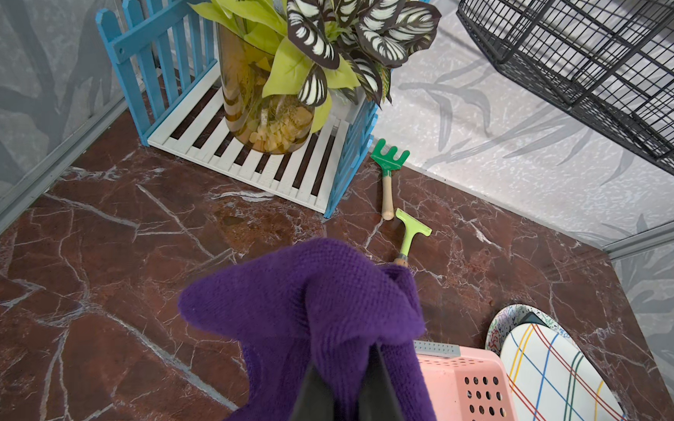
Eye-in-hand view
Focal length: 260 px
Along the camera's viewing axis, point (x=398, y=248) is 44.5 cm out.
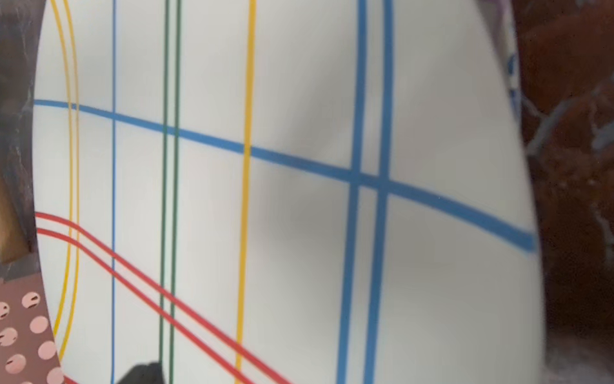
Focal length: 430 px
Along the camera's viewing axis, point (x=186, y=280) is 16.3 cm out.
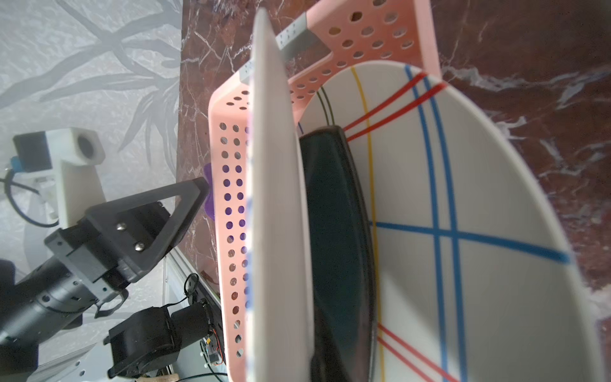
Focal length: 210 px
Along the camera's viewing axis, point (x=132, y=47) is 48.8 cm out.
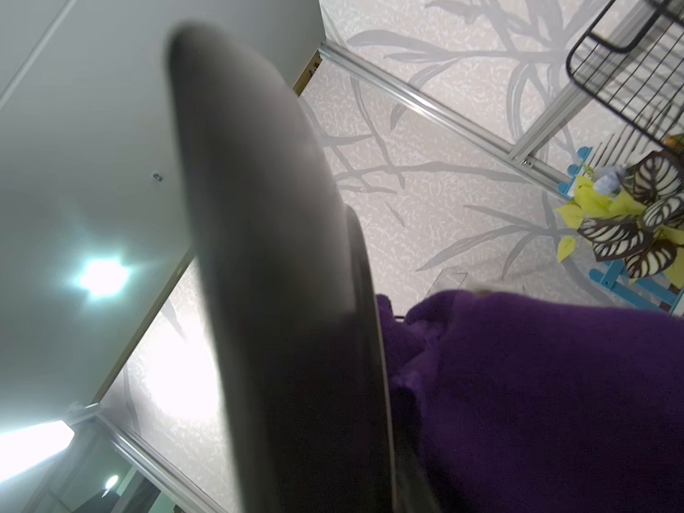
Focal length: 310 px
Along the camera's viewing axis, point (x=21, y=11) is 114.4 cm out.
